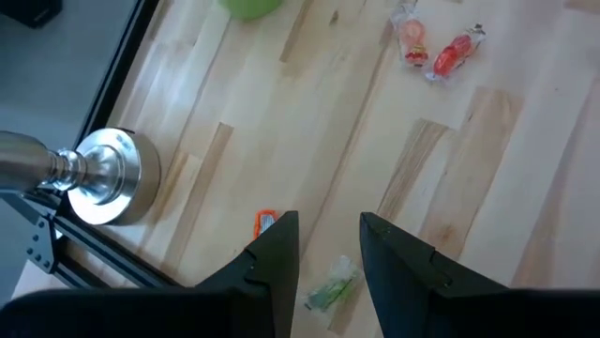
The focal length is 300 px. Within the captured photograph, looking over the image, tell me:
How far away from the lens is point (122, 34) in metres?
0.436

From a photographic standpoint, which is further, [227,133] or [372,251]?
[227,133]

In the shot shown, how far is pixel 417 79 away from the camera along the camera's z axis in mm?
316

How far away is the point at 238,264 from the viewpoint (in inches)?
2.67

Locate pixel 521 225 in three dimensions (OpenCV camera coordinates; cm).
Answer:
(19.6, 4.8, 26.9)

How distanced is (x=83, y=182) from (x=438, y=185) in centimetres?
39.7

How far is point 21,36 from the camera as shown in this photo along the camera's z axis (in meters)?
1.935

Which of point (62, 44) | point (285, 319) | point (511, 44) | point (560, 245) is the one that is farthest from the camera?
point (62, 44)

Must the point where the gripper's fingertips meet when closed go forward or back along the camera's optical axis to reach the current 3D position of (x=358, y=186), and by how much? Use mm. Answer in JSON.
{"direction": "forward", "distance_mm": 210}

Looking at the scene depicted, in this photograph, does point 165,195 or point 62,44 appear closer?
point 165,195

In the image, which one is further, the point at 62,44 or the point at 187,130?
the point at 62,44

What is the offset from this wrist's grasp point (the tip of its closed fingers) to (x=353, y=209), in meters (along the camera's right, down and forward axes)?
(0.043, 0.020, 0.208)

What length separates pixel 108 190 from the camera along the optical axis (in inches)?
14.56

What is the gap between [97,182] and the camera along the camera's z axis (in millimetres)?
366

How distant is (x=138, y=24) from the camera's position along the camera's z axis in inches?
17.14

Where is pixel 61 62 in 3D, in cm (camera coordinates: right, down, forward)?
(-144.1, -65.3, 179.2)

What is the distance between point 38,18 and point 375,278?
2590mm

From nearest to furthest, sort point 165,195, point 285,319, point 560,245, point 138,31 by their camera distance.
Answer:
point 285,319 → point 560,245 → point 165,195 → point 138,31

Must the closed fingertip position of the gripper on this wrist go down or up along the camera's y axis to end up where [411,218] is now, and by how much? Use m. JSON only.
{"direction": "down", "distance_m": 0.027}

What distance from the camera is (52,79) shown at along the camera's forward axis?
5.889 ft

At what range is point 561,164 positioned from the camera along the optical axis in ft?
0.875

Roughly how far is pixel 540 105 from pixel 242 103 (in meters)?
0.312

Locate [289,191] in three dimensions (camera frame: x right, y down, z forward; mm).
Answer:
(-15, 21, 342)

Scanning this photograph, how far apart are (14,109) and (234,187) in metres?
2.307

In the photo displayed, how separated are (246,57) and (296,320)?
1.036ft

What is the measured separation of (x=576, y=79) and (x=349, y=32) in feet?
0.727

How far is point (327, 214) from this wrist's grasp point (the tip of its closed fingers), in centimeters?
21.8
